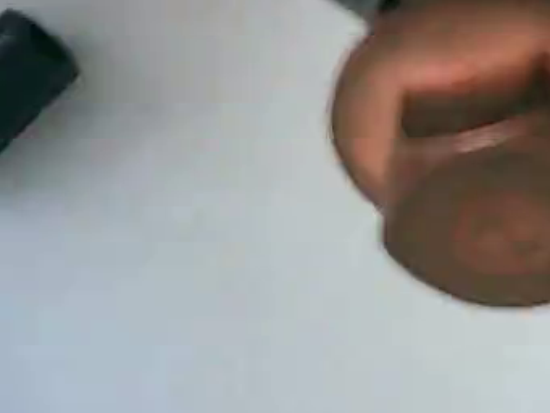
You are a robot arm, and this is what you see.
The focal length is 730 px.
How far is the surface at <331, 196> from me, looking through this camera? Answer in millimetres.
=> 278 mm
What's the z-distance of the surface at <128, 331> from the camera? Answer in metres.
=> 0.274 m
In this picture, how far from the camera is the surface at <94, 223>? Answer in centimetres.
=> 26.8 cm
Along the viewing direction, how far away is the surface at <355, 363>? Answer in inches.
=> 11.3 in
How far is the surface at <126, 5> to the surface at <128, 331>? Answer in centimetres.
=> 11.8 cm
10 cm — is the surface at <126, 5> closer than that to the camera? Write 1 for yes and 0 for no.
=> 0
